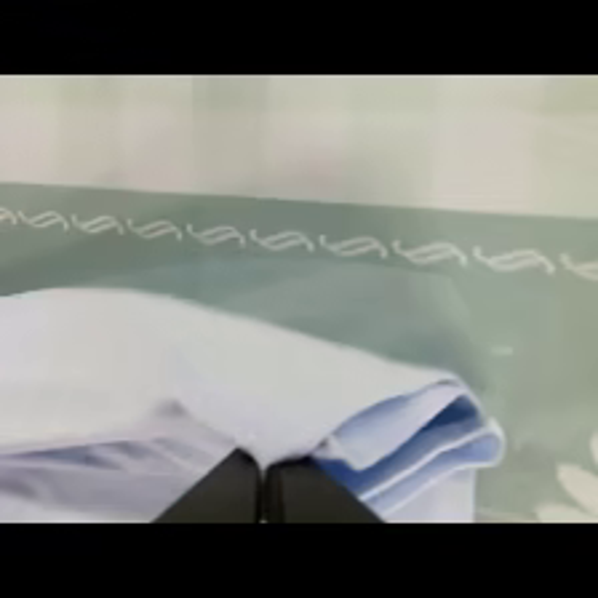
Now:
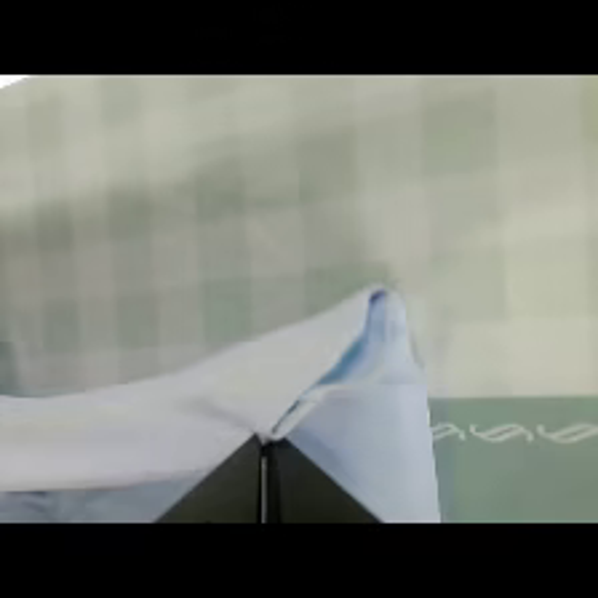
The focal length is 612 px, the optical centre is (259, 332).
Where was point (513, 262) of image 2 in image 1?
out of view
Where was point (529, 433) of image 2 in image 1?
out of view
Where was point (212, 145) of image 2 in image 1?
out of view
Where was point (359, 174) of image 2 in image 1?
out of view
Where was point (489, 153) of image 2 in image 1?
out of view
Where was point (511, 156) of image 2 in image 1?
out of view
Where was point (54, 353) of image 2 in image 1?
out of view
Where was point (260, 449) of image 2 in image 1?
on the gripper
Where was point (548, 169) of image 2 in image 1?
out of view
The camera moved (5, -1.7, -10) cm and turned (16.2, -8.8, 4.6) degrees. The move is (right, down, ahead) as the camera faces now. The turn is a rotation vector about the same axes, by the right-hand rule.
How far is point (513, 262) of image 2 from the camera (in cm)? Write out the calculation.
In image 1: out of view, so can't triangulate
Depth by eye ≈ 32.4 cm
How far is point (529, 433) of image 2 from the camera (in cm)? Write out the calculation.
In image 1: out of view, so can't triangulate
Depth by eye ≈ 32.4 cm
